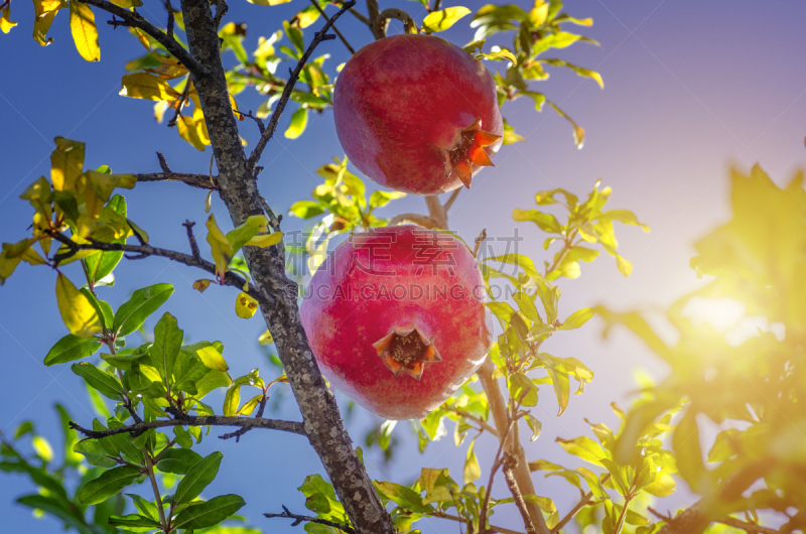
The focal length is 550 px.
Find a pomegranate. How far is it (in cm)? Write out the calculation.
Position in the image: (398, 319)
Edge pixels: (398, 227), (398, 418)
Size in the image = 418 - 227 = 191 px
True size: about 10.3 cm
Distance = focal length * true size / size in the image = 550 * 10.3 / 191 = 29.7 cm
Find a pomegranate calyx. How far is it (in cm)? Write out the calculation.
Position in the image: (471, 151)
Edge pixels: (459, 178), (481, 118)
Size in the image = sqrt((481 - 459)^2 + (178 - 118)^2) = 64 px
True size: about 3.7 cm
Distance = focal length * true size / size in the image = 550 * 3.7 / 64 = 31.8 cm
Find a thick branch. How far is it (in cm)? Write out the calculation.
Position in the image: (196, 421)
Edge pixels: (72, 427), (301, 423)
Size in the image = sqrt((301 - 72)^2 + (427 - 423)^2) = 229 px
True size: about 11.0 cm
Distance = focal length * true size / size in the image = 550 * 11.0 / 229 = 26.4 cm
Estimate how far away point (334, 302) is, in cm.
29.5
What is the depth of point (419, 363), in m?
0.28
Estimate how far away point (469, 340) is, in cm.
29.9
